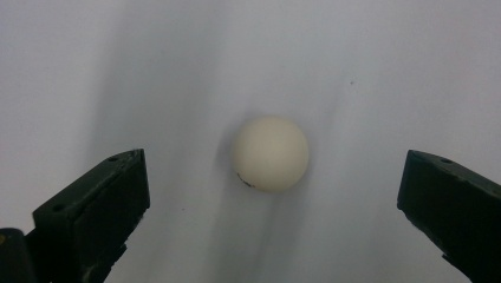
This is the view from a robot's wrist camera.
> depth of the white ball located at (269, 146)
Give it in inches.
~4.8 in.
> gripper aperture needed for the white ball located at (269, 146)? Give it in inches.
~1.5 in.
